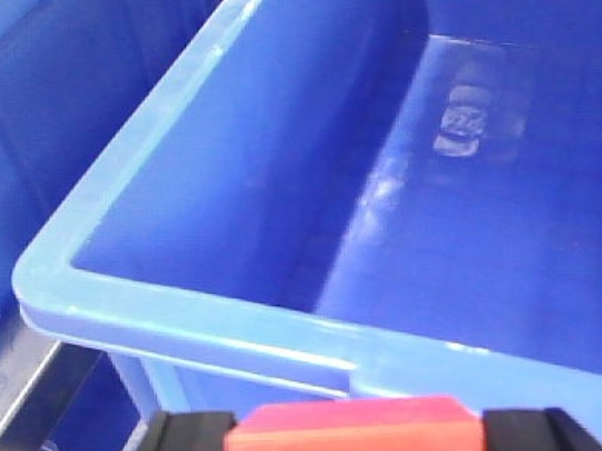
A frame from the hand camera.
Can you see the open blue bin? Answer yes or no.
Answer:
yes
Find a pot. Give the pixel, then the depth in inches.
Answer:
There isn't a pot in this view.
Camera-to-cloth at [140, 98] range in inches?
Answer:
I can't tell, because I don't see any cloth.
